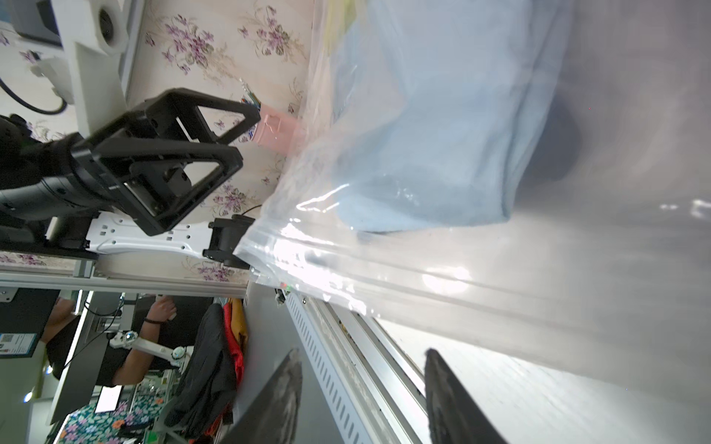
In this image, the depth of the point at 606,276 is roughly 5.3 in.
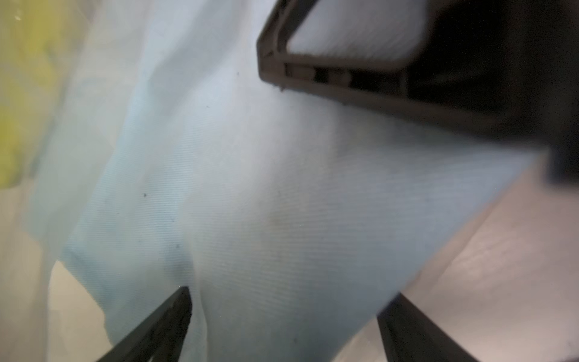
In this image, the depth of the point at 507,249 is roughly 4.4 in.
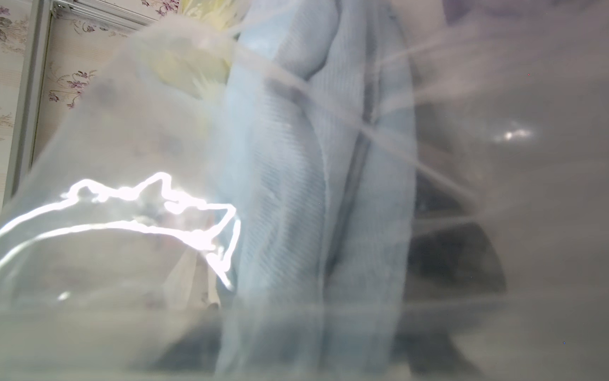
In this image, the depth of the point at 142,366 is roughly 2.6 in.
